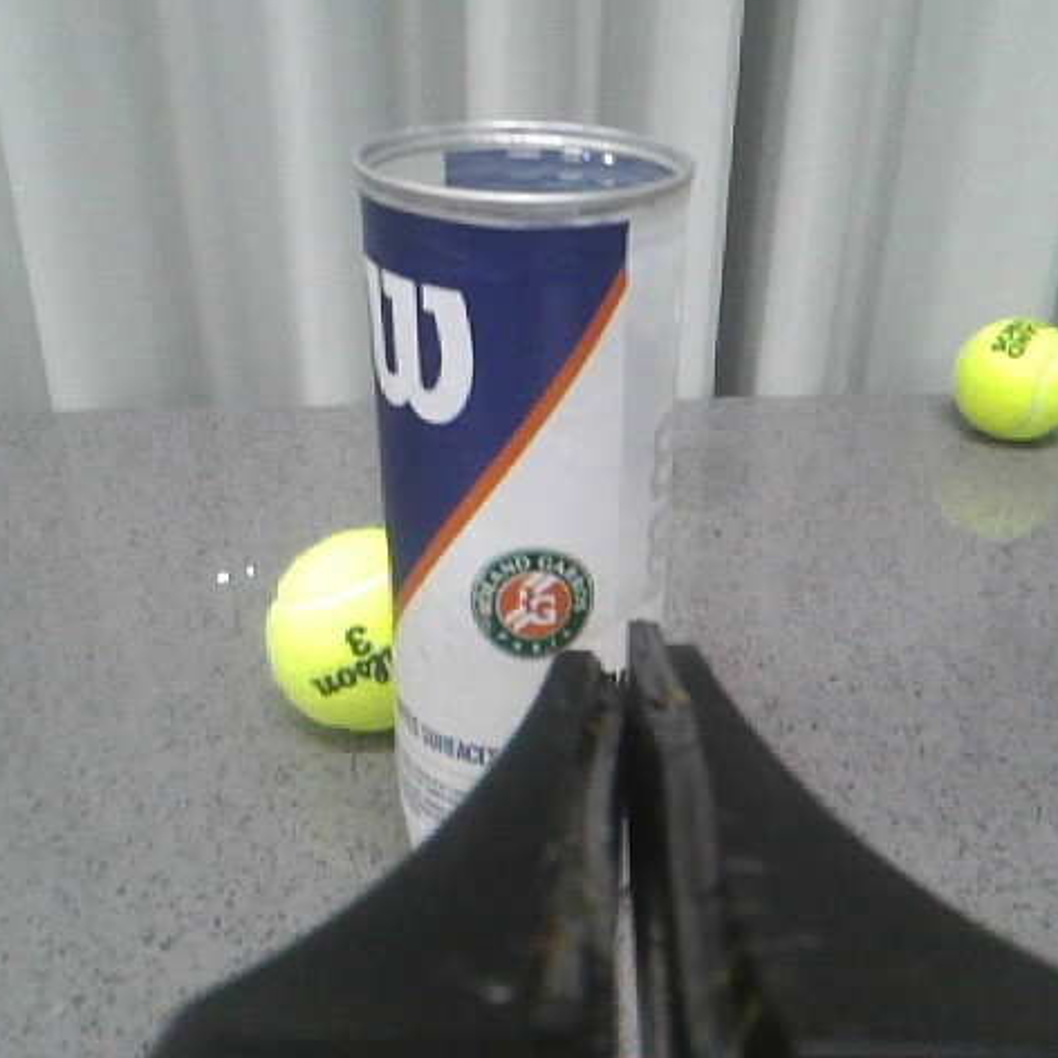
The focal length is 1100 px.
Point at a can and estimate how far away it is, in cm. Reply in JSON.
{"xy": [521, 240], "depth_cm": 21.3}
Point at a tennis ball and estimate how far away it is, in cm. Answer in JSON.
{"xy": [332, 615], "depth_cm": 35.6}
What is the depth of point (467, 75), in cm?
57.1
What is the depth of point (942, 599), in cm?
47.6
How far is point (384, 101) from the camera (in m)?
0.583
